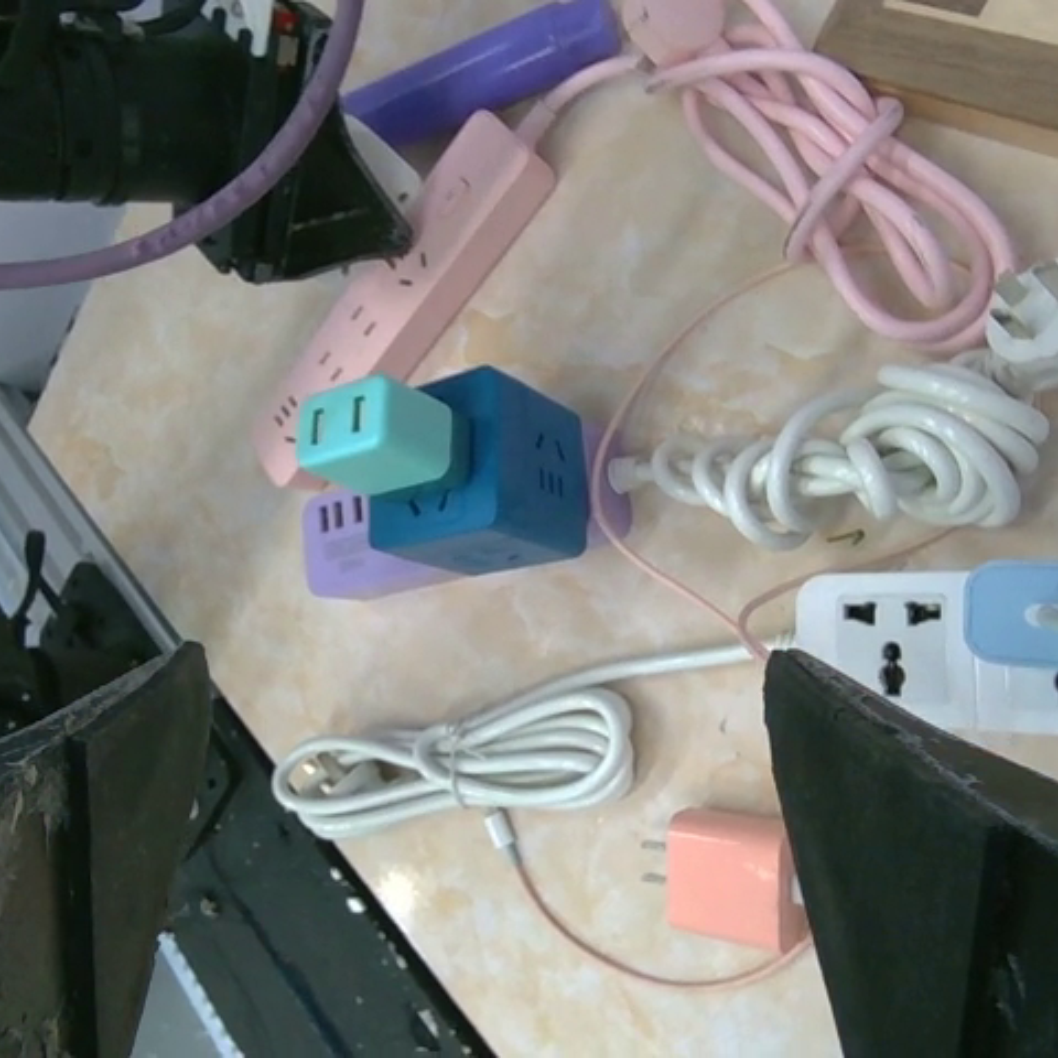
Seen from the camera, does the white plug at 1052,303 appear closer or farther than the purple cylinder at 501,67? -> closer
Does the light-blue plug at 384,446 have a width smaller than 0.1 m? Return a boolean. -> true
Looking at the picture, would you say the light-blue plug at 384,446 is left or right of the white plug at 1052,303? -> left
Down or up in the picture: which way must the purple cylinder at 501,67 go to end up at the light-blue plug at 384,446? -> down
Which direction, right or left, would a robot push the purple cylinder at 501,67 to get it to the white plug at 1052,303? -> right
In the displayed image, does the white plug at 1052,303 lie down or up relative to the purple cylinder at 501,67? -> down
